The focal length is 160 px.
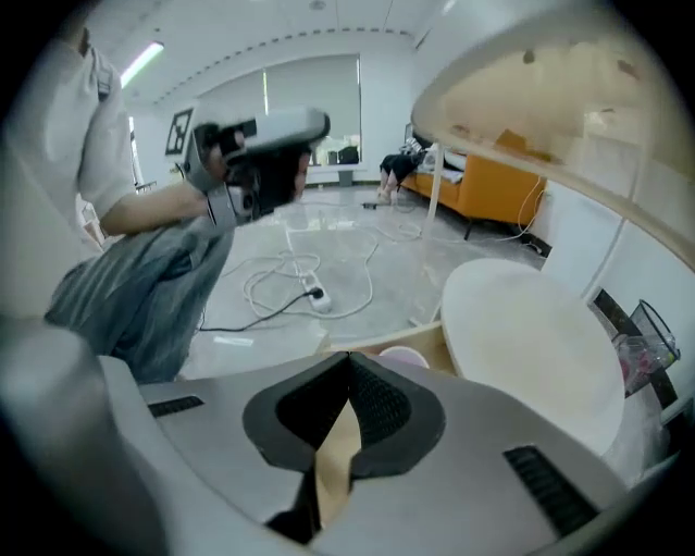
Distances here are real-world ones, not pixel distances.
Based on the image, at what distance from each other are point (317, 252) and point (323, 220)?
0.499 meters

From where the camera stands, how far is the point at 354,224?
1.074m

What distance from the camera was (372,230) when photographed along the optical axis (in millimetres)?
996

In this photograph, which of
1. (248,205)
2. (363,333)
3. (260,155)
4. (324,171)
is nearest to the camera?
(260,155)

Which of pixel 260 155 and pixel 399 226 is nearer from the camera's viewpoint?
pixel 260 155

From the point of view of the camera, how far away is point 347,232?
97.4cm

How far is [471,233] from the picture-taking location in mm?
962

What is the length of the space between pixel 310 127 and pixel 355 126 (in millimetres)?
3415

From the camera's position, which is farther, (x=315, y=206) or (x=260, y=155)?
(x=315, y=206)

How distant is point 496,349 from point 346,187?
297.2cm

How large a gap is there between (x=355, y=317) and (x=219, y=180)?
437 millimetres

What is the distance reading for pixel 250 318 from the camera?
0.477 metres

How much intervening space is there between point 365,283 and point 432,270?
29.6 cm

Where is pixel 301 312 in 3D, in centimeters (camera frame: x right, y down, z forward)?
(-14.0, 10.7, 49.2)

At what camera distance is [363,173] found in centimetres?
275.6

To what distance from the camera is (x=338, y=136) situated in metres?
2.451

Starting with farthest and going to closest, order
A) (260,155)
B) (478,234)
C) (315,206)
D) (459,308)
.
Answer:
(315,206)
(478,234)
(459,308)
(260,155)

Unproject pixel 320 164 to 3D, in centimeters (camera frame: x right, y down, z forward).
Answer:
(-52.7, -215.8, 276.1)

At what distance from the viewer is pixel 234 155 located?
0.116 meters

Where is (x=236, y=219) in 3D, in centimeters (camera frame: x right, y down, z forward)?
(-11.9, -6.2, 15.2)

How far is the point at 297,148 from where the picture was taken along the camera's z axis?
0.427 feet

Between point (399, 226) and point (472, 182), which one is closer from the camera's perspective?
point (472, 182)

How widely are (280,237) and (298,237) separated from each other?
0.411 ft
